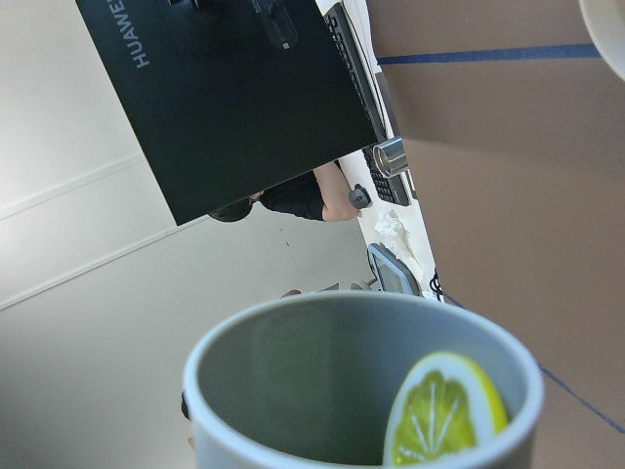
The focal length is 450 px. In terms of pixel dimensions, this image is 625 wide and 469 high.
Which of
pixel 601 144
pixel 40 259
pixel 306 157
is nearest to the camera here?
pixel 601 144

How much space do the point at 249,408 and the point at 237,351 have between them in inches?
0.74

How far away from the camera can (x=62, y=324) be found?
2460mm

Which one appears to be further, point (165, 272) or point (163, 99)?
point (165, 272)

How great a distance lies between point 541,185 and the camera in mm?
431

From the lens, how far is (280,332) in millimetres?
152

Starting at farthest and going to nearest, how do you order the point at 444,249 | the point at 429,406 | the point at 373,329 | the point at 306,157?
the point at 444,249, the point at 306,157, the point at 373,329, the point at 429,406

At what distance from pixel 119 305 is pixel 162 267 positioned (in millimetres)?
318

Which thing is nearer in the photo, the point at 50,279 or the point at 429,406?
the point at 429,406

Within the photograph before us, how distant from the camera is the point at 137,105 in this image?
609 millimetres

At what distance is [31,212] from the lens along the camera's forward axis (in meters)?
2.260

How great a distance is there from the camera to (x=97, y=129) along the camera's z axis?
7.360 ft

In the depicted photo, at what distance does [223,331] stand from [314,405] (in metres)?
0.045

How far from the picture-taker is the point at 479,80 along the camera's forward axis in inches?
17.60

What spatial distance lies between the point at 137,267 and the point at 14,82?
41.80 inches

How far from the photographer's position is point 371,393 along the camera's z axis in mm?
156

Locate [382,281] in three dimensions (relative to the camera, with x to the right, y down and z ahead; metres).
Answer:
(0.213, 0.152, 1.402)

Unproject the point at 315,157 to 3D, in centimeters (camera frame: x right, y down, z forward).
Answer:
(0.3, -10.9, 65.6)

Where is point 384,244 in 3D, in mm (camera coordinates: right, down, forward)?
(206, 35, 1323)

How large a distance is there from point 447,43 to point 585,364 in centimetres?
37.5

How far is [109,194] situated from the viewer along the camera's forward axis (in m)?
2.349

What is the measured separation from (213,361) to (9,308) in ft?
8.998

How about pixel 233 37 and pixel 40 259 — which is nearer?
pixel 233 37
